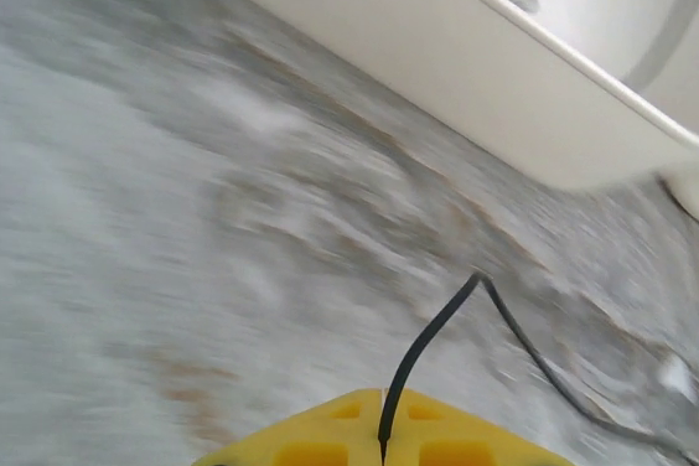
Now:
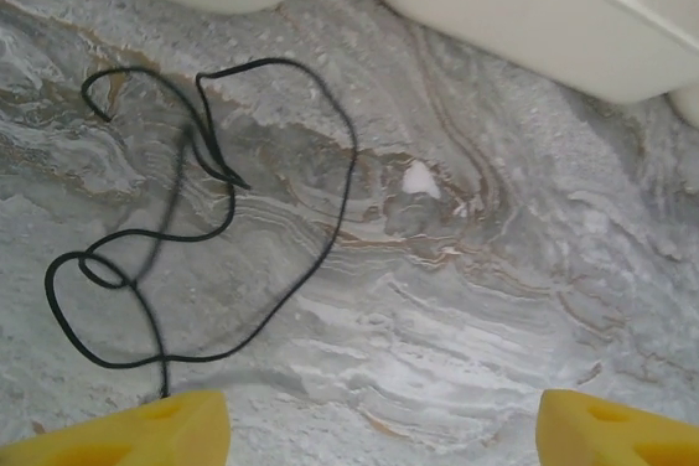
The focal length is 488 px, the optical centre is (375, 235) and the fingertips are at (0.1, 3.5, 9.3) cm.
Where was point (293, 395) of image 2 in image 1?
out of view
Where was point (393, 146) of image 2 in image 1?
[658, 336]
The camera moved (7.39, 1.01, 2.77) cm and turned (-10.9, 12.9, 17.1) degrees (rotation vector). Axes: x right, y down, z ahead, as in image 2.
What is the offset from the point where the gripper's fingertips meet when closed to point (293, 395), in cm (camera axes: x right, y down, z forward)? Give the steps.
Match in image 1: out of view, so can't triangulate
Estimated depth ≈ 18.4 cm
Right of the camera = (x − centre x) × depth ÷ focal length = (293 − 375) × 18.4 ÷ 488 = -3.1 cm
Down from the camera = (y − centre y) × depth ÷ focal length = (395 − 235) × 18.4 ÷ 488 = 6.0 cm
Offset = (right, down, depth) − fingertips = (-3.1, 6.0, 18.4) − (0.1, 3.5, 9.3) = (-3.2, 2.5, 9.1) cm
If I closed now, would that point be between the fingertips? no
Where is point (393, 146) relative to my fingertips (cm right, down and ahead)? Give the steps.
Match in image 1: (658, 336)
Lens distortion: small
Without the rotation = (658, 336) rotated by (10.9, -12.9, -17.1) degrees = (528, 175)
Shift in x = 528 − 393 = 135 px
Pixels from centre = 528 − 375 = 153 px
Depth = (focal length × move right − pixels from centre × move ahead) ÷ shift = (488 × 7.39 − 153 × 2.77) ÷ 135 = (3606.32 − 423.81) ÷ 135 = 3182.51 ÷ 135 = 23.6 cm
Right of the camera = (x − centre x) × depth ÷ focal length = (393 − 375) × 23.6 ÷ 488 = 0.9 cm
Down from the camera = (y − centre y) × depth ÷ focal length = (146 − 235) × 23.6 ÷ 488 = -4.3 cm
Offset = (right, down, depth) − fingertips = (0.9, -4.3, 23.6) − (0.1, 3.5, 9.3) = (0.8, -7.8, 14.3) cm
If I closed now, would that point be between the fingertips? no
